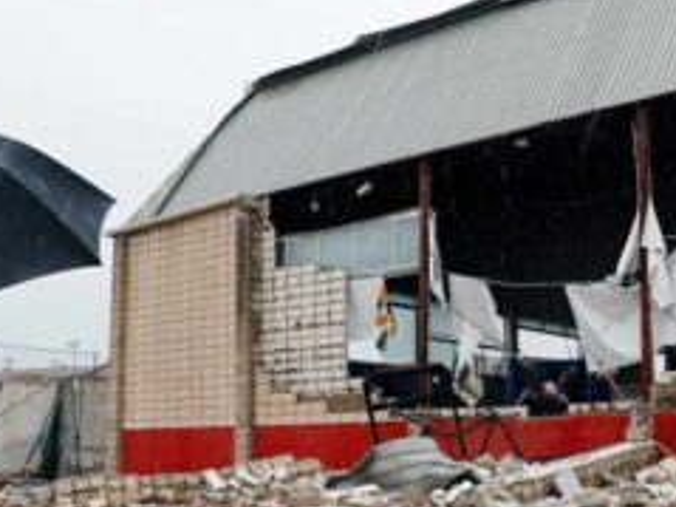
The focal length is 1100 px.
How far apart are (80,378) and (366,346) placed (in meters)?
7.92

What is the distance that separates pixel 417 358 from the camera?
1259 cm

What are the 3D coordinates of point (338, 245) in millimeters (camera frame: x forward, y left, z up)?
(14386, -22, 108)

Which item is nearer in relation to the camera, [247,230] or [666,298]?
[666,298]

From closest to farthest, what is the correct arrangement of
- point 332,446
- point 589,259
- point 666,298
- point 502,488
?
point 502,488, point 666,298, point 332,446, point 589,259

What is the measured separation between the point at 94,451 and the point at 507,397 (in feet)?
26.8

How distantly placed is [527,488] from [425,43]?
8101 mm

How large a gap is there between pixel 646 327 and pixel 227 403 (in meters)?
5.85

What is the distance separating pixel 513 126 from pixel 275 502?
16.3 ft

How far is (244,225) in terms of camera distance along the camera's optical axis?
14.7m

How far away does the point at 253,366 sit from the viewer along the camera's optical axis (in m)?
14.4

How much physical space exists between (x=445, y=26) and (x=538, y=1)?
162cm

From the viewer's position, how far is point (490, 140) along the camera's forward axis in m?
12.2

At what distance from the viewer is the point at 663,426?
10.1 meters

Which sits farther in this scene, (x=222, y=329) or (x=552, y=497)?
(x=222, y=329)

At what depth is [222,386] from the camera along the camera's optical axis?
47.5ft

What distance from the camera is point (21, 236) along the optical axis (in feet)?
9.90

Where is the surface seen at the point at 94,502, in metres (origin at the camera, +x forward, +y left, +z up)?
(10.61, 2.24, -2.33)

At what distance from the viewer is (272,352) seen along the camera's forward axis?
14.3 m

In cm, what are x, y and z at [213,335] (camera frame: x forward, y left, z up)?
(1478, 161, -108)

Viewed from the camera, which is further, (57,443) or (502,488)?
(57,443)

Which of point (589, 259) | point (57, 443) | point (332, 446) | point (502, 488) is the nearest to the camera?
point (502, 488)

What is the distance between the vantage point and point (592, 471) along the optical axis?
8837 millimetres
